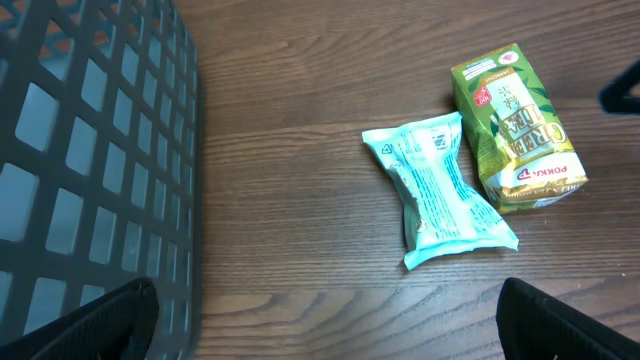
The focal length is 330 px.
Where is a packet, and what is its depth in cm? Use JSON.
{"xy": [454, 224], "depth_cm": 23.5}
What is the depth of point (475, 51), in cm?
33.6
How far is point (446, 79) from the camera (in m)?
0.33
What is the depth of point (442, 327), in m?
0.24
